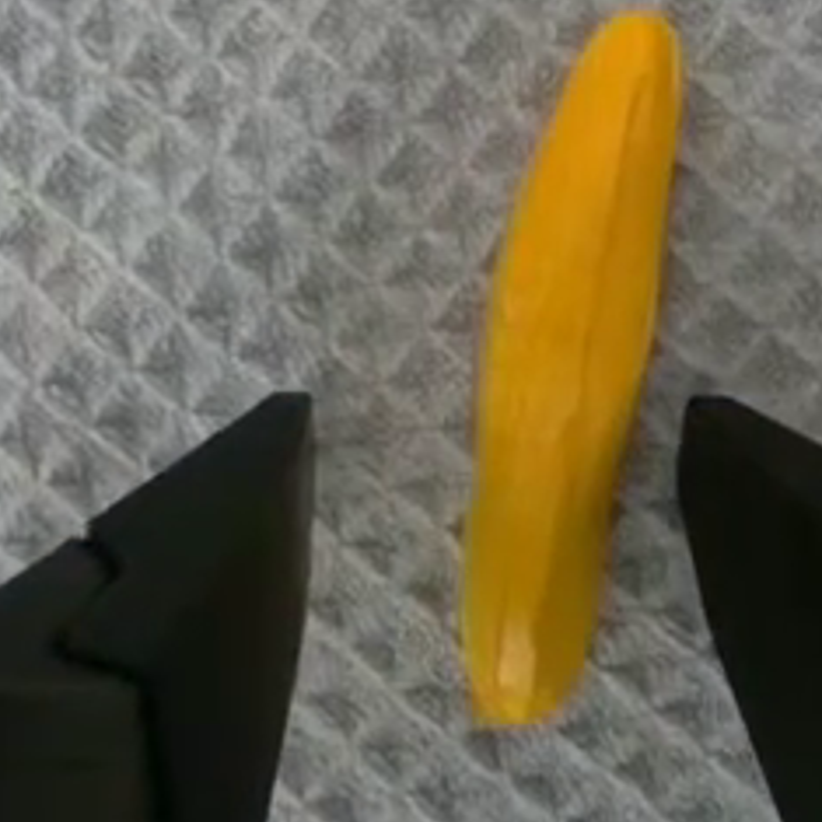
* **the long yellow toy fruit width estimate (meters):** 0.015
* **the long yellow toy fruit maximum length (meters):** 0.068
